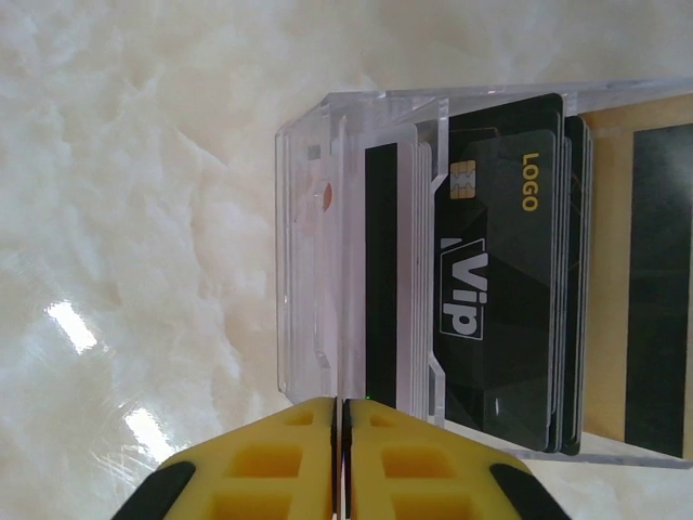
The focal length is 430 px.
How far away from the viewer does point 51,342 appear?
0.543 feet

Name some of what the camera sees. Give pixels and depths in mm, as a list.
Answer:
- box (308, 217): 153 mm

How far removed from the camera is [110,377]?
0.549 ft

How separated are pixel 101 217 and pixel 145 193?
0.064 feet

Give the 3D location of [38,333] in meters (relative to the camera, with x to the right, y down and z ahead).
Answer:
(-0.118, 0.027, 0.165)

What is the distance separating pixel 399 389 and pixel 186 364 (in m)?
0.09

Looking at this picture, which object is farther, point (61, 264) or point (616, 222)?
point (61, 264)

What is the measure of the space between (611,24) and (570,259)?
12.1 cm

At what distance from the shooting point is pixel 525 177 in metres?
0.11

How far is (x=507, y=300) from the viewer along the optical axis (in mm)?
118

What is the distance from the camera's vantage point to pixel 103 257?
16.5cm

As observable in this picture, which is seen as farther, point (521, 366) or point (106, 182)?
point (106, 182)

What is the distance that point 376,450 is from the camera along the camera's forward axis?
68mm

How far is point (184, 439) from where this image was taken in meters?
0.17

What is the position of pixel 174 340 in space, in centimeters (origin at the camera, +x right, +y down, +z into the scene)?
(-6.5, 3.0, 16.8)

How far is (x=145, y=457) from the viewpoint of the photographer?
0.558 ft

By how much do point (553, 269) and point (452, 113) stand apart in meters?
0.05
